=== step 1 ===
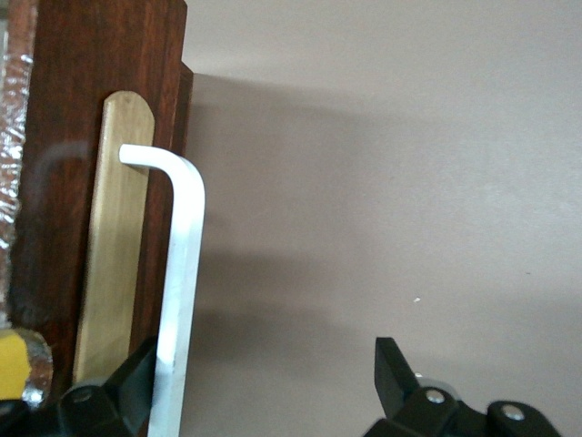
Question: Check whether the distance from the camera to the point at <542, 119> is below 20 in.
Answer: Yes

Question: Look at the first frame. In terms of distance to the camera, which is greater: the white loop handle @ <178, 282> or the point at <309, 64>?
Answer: The point at <309, 64>

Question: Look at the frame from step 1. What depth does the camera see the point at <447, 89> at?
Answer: About 10 in

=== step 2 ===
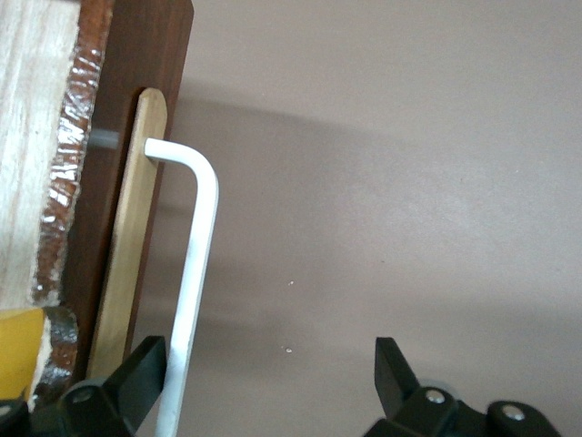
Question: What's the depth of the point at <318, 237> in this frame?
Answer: About 11 in

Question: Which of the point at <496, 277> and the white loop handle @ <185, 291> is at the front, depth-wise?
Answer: The white loop handle @ <185, 291>

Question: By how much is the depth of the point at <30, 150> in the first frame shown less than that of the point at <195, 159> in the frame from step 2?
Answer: 1 in

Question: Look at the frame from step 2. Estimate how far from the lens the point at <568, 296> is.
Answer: About 11 in

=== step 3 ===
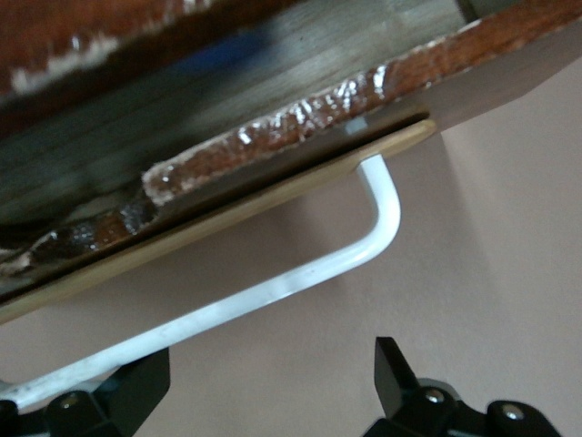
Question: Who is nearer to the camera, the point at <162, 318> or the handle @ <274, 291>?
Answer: The handle @ <274, 291>

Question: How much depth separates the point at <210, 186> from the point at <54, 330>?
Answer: About 7 in

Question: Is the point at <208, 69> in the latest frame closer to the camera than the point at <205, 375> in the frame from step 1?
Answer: Yes

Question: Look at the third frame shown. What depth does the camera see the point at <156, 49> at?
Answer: About 3 in

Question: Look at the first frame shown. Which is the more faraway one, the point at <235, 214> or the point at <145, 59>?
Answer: The point at <235, 214>

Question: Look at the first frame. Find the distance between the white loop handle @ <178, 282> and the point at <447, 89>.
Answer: About 9 in

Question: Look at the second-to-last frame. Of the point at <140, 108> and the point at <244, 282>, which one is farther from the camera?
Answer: The point at <244, 282>

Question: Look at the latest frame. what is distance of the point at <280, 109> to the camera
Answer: About 3 in

